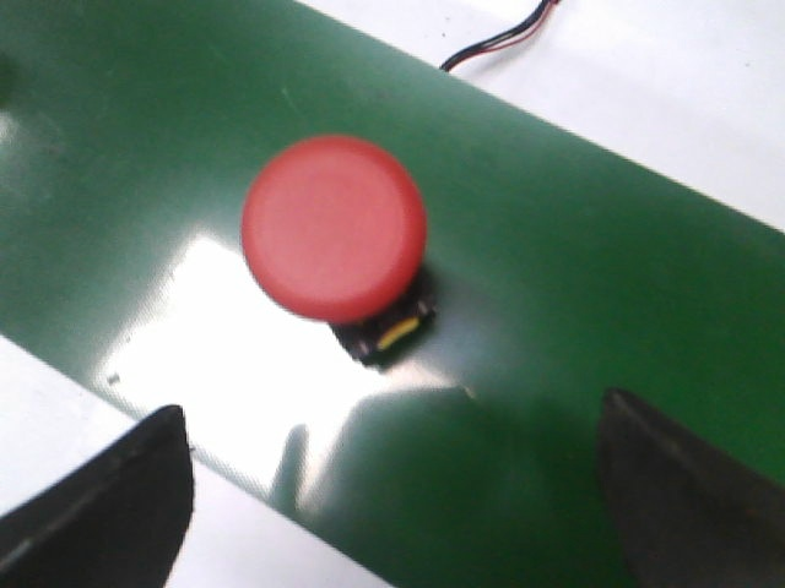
Set the gripper width for the cap: how wide is it (cm)? Digits only. -> 3.7
What's the camera's distance to the cap (cm)? Digits only. -> 11.6
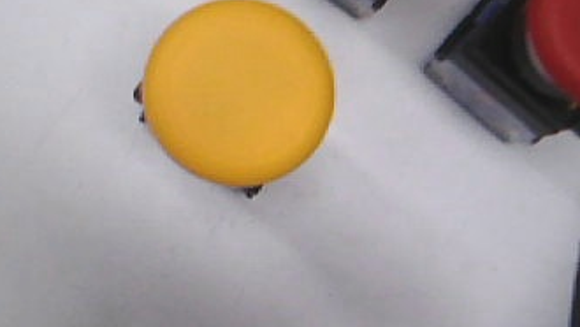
Set the gripper width for the yellow button: how wide is it (cm)? Digits only. -> 3.8
What's the camera's distance to the yellow button (cm)? Digits only. -> 17.3
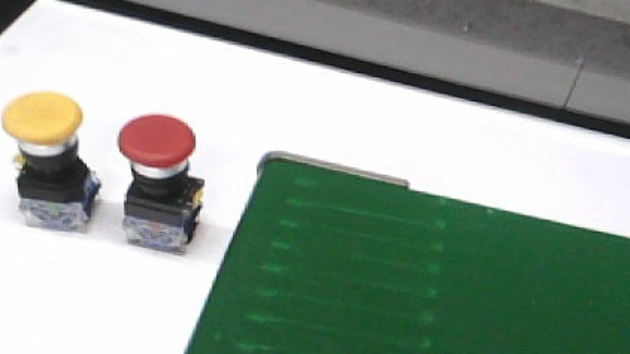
Set the gripper width for the red button near (158, 142): how wide is it (cm)? Digits only. -> 3.7
What's the camera's distance to the green conveyor belt (cm)? Digits only. -> 33.8
